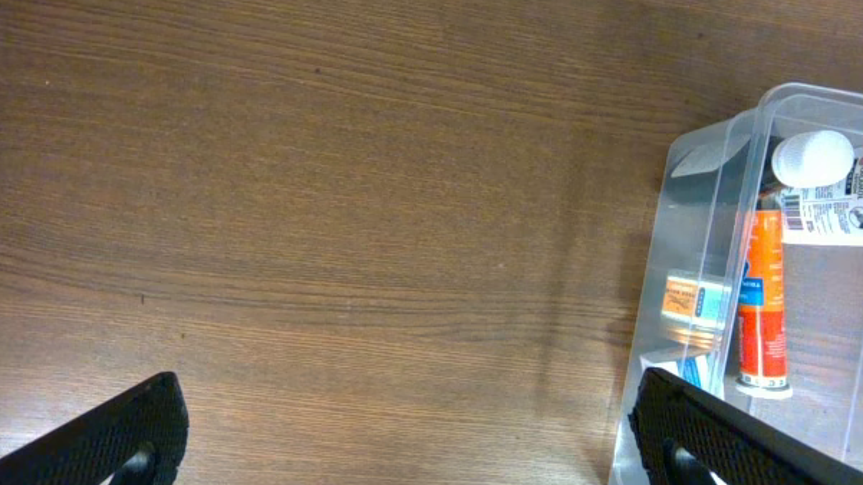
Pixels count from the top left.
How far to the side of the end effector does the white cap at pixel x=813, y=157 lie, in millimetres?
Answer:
Estimate: 215 mm right.
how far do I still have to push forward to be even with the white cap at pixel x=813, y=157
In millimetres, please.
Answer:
171 mm in the pointing direction.
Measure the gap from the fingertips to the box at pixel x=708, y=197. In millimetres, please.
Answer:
Looks like 286 mm.
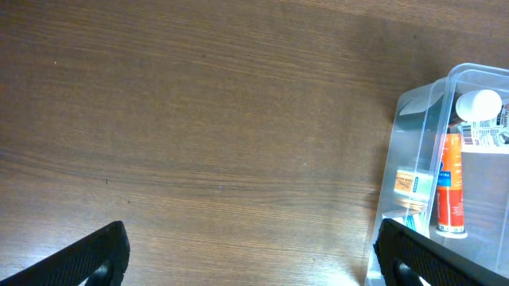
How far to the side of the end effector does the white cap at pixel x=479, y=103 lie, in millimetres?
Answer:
Estimate: 218 mm right.
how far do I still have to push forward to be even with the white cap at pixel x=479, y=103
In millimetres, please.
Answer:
170 mm in the pointing direction.
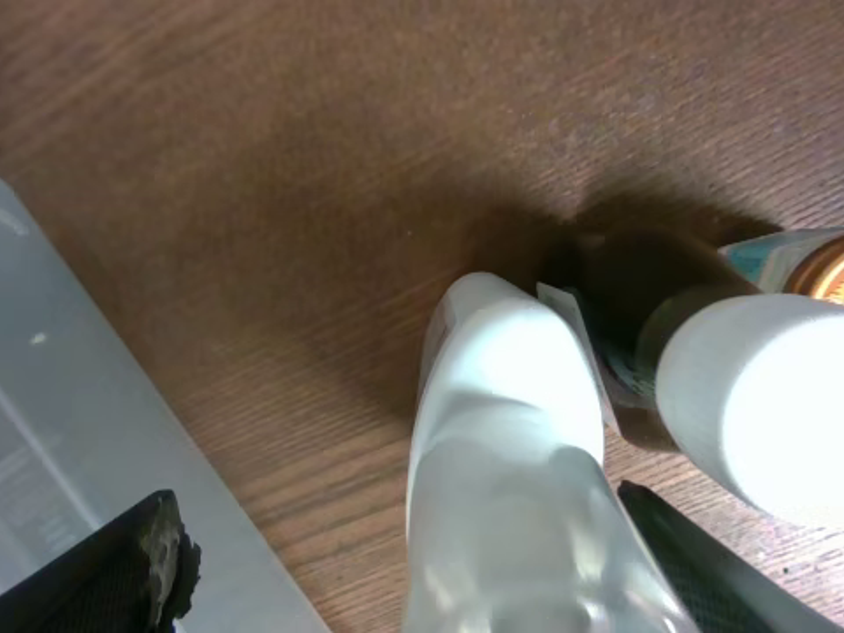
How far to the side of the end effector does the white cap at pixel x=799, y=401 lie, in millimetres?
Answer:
Estimate: 55 mm right.
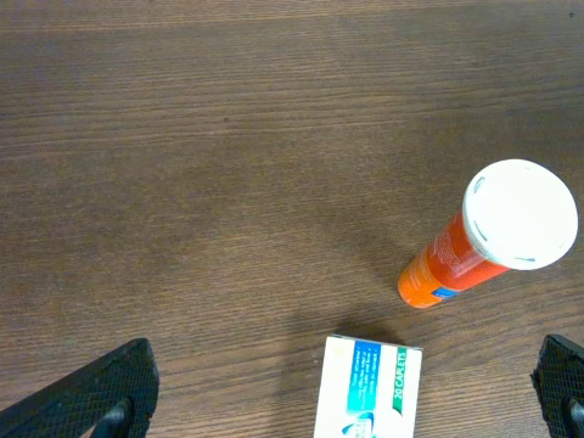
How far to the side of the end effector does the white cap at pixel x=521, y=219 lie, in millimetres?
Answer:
Estimate: 51 mm right.
